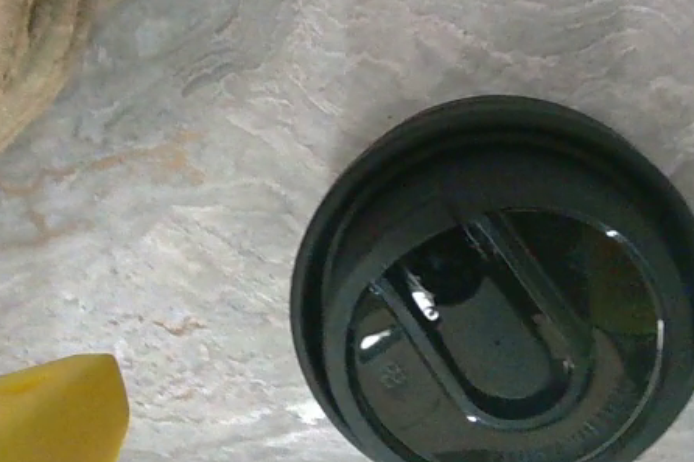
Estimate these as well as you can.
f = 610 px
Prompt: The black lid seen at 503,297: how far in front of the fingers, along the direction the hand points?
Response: Approx. 23 millimetres.

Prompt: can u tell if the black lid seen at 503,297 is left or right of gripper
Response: Right, judging by the image.

